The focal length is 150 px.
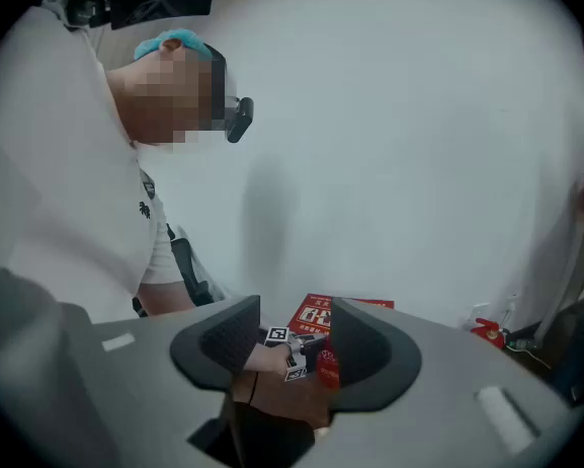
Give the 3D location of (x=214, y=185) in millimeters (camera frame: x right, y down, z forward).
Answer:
(-438, -268, 784)

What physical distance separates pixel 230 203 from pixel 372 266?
74.2cm

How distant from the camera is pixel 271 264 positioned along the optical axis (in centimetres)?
76.8

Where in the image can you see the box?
(327, 310)

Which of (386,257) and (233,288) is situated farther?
(233,288)

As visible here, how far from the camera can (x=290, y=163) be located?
0.582 metres

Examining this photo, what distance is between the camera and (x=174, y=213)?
1.034 m

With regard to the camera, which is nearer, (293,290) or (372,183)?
(372,183)

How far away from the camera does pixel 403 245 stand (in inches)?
19.39

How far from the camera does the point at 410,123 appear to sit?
0.362 metres

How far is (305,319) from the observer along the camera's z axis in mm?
598

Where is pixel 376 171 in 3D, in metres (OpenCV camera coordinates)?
(0.291, -0.216, 0.466)

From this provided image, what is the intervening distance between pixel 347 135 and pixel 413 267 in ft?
1.831

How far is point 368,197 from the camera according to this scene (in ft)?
1.646

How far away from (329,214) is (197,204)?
812 millimetres

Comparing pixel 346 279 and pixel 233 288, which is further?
pixel 233 288

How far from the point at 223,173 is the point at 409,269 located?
970mm

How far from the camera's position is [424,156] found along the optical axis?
37.9 cm
